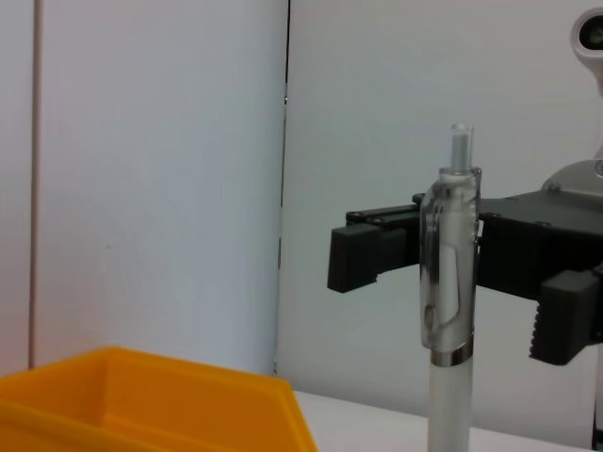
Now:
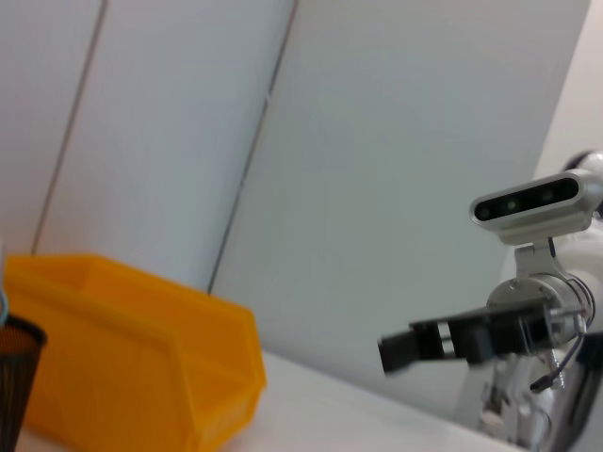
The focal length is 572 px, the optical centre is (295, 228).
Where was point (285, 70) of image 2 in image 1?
[297, 85]
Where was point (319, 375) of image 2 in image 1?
[415, 417]
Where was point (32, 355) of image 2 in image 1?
out of view
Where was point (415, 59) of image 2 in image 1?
[436, 30]
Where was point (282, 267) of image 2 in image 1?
[345, 300]
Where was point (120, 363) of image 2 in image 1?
out of view
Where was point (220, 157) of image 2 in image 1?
[245, 198]
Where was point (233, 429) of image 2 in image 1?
out of view
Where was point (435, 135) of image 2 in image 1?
[481, 108]
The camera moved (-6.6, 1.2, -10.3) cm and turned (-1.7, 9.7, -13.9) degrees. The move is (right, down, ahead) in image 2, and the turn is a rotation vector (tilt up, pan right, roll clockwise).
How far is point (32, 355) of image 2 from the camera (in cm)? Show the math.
Same point in image 1: out of view, so can't triangulate
Depth by eye ≈ 34.7 cm
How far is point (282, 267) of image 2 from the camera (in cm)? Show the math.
Same point in image 1: (345, 300)
Lens distortion: small
With the camera's turn undone = (345, 300) rotated by (1.7, -9.7, 13.9) degrees = (232, 281)
Shift in x = 232 - 282 = -50 px
Pixels from centre = 232 - 295 = -63 px
Depth = (focal length * move right - pixels from centre * move ahead) / shift = (572 * (-6.6) - (-63) * (-10.3)) / (-50) = (-3775.2 - 648.9) / (-50) = -4424.1 / (-50) = 88.5 cm
